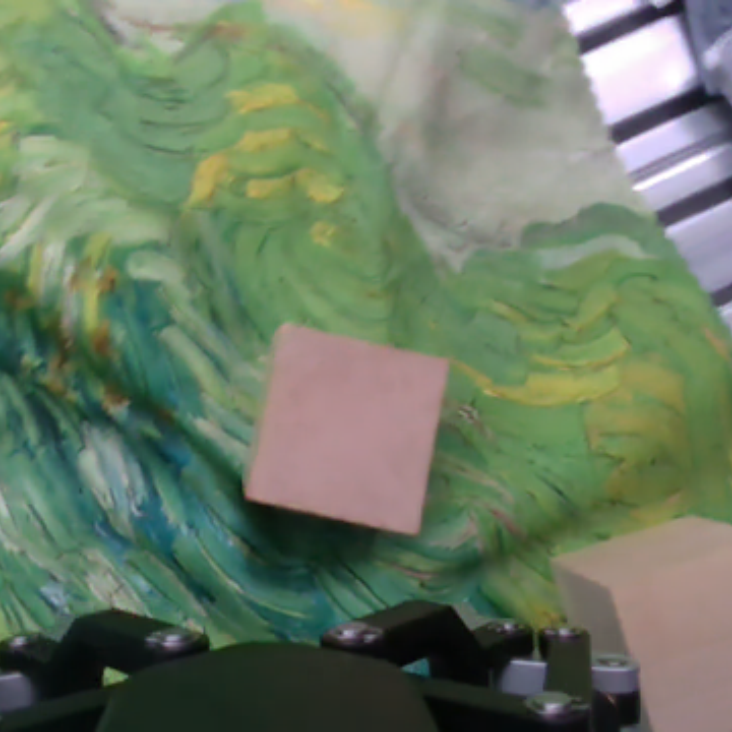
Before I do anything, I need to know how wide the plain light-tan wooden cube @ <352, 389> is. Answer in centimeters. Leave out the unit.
5.7
